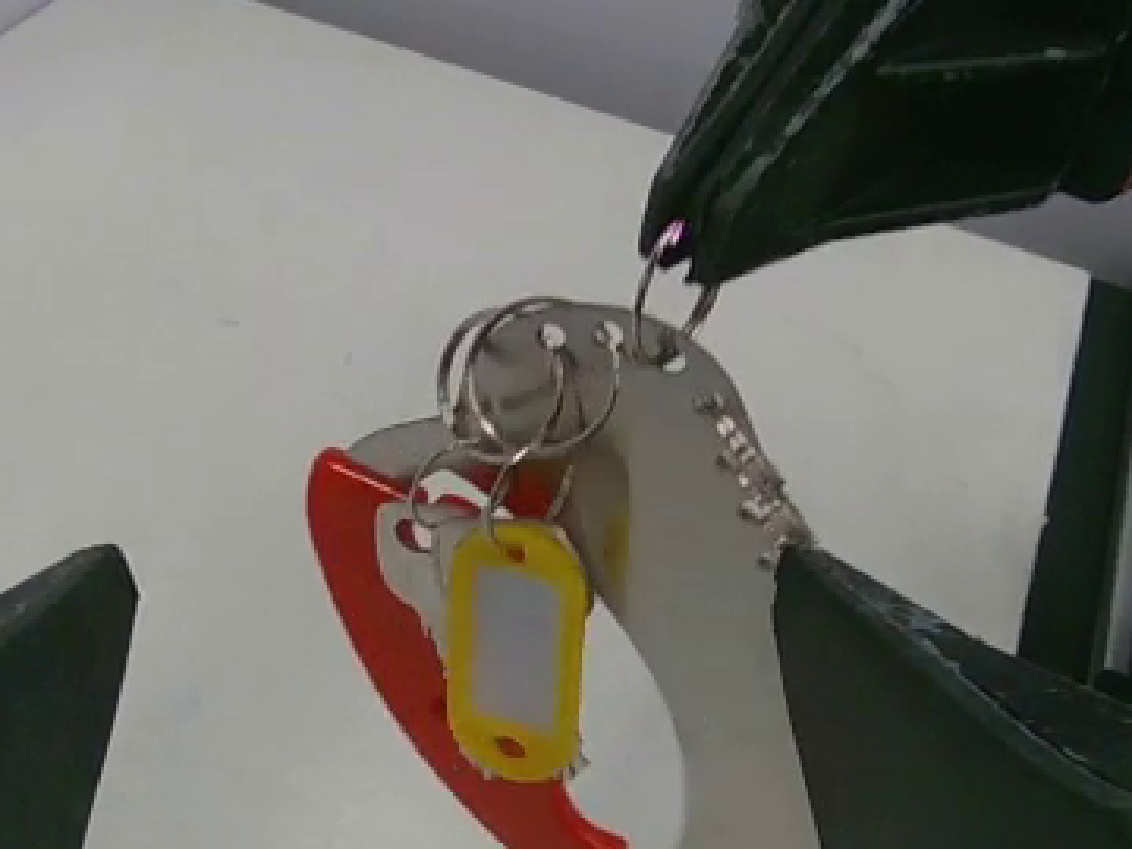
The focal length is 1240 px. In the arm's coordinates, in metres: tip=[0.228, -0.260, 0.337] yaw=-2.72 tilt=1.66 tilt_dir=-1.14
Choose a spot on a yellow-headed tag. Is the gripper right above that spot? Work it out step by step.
Yellow-headed tag: at (517, 652)
Spot straight below the gripper: below the image
Offset right in the image ≈ 0.014 m
Offset up in the image ≈ 0.021 m
Image right, in the arm's axes = (cos(yaw), sin(yaw)) = (cos(-2.72), sin(-2.72)) = (-0.912, -0.409)
Image up, in the arm's axes = (-sin(yaw), cos(yaw)) = (0.409, -0.912)
Move = offset right × image right + offset up × image up = 0.014 × (-0.912, -0.409) + 0.021 × (0.409, -0.912) = (-0.004, -0.025) m
Target = tip + move = (0.228, -0.260) + (-0.004, -0.025) = (0.224, -0.285) m
Length of the move = √((-0.004)² + (-0.025)²) = 0.025 m
Lined up (within 0.02 m)? 0.025 ≥ 0.02, so no
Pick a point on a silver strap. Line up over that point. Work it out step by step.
Silver strap: at (690, 636)
Spot straight below the gripper: below the image
Offset right in the image ≈ 0.040 m
Offset up in the image ≈ 0.018 m
Image right, in the arm's axes = (cos(yaw), sin(yaw)) = (cos(-2.72), sin(-2.72)) = (-0.912, -0.409)
Image up, in the arm's axes = (-sin(yaw), cos(yaw)) = (0.409, -0.912)
Move = offset right × image right + offset up × image up = 0.040 × (-0.912, -0.409) + 0.018 × (0.409, -0.912) = (-0.029, -0.033) m
Target = tip + move = (0.228, -0.260) + (-0.029, -0.033) = (0.199, -0.293) m
Length of the move = √((-0.029)² + (-0.033)²) = 0.044 m
Lined up before moving (within 0.02 m)? 0.044 ≥ 0.02, so no
